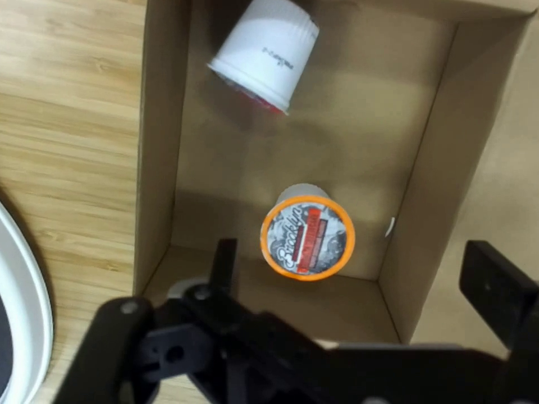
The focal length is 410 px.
right or left: where does the box at (x=414, y=73) have to go to get to the orange-lid can at (x=307, y=228)?
A. right B. left
=> B
Imagine someone sliding the box at (x=414, y=73) over to the white can at (x=262, y=56). Right or left, in the image?
A. left B. right
=> A
Based on the photo, is the orange-lid can at (x=307, y=228) too wide to grip with fingers that open to 2cm?
A. Yes B. No
=> A
